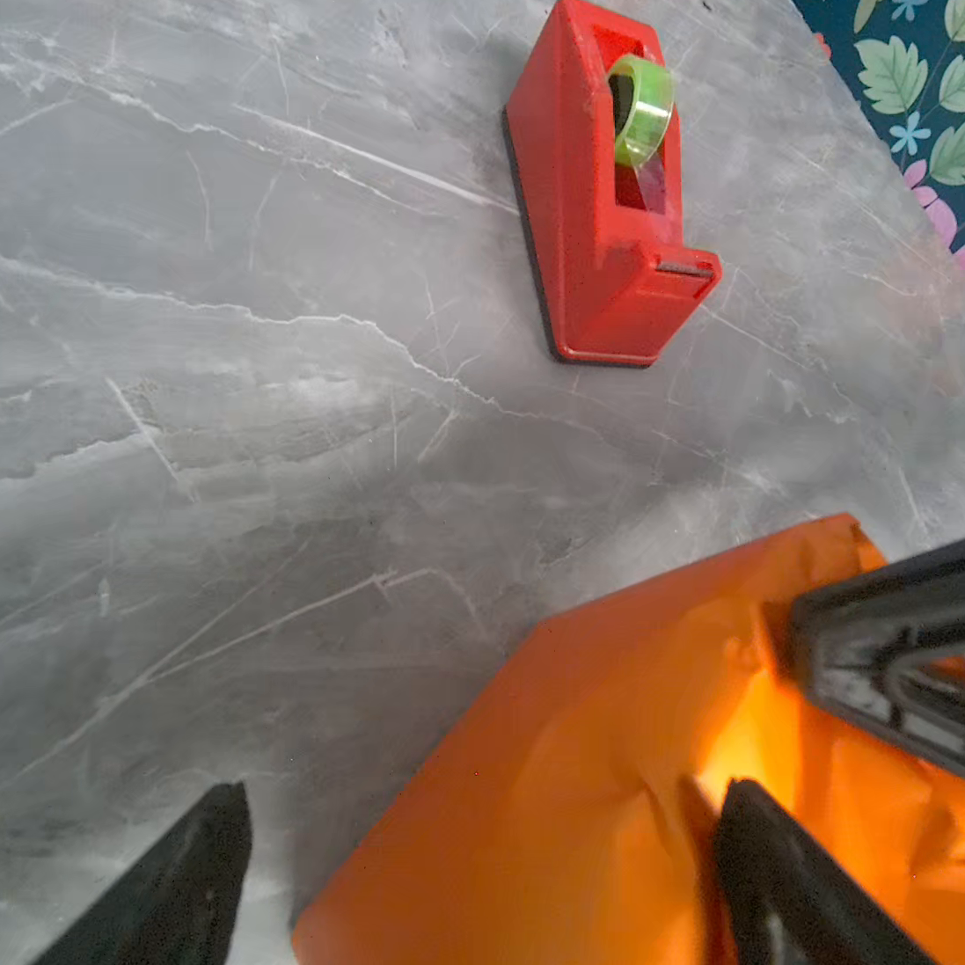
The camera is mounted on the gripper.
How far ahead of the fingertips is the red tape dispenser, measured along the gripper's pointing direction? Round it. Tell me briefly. The approach depth from the fingertips to the red tape dispenser is about 23 centimeters.
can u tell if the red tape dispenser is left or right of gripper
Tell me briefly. With respect to the fingers, the red tape dispenser is located on the right.
